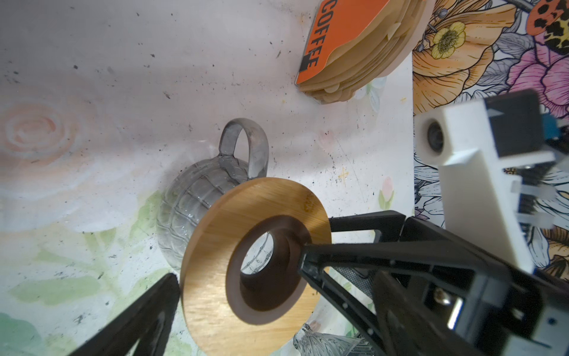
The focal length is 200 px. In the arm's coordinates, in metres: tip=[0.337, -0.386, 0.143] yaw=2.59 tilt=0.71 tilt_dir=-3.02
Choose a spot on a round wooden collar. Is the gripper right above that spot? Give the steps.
Round wooden collar: at (246, 313)
Spot straight below the gripper: (202, 221)
Gap right in the image ≈ -0.005 m (measured in the arm's xy plane; from this camera angle, the point appears right of the landing spot)
Gap up in the image ≈ -0.023 m
Image right, in the arm's axes = (cos(yaw), sin(yaw)) = (cos(2.59), sin(2.59)) = (-0.852, 0.524)
Image up, in the arm's axes = (-sin(yaw), cos(yaw)) = (-0.524, -0.852)
Move = gap right × image right + gap up × image up = -0.005 × (-0.852, 0.524) + (-0.023) × (-0.524, -0.852) = (0.016, 0.017) m
New position = tip + move = (0.337, -0.386) + (0.016, 0.017) = (0.353, -0.369) m
Length of the move = √(0.016² + 0.017²) = 0.023 m
Lined up (within 0.02 m)? 0.023 ≥ 0.02, so no
